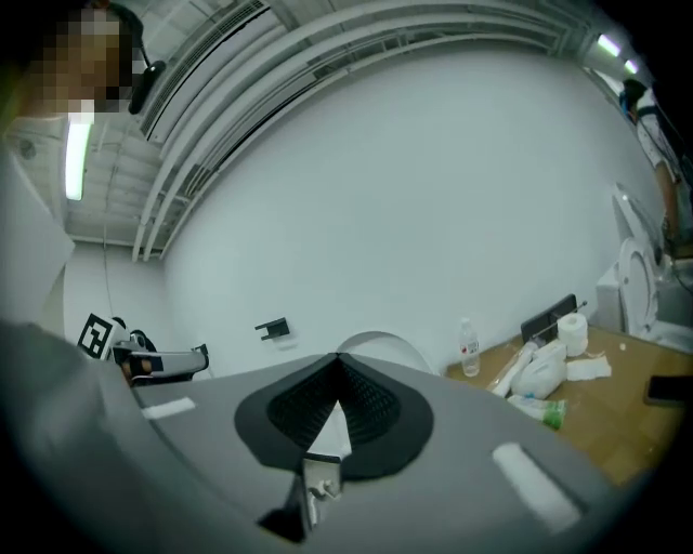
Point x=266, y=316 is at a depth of 92 cm.
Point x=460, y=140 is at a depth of 56 cm.
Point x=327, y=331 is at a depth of 78 cm.
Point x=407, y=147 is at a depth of 65 cm.
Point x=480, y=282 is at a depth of 54 cm.
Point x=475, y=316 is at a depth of 54 cm.
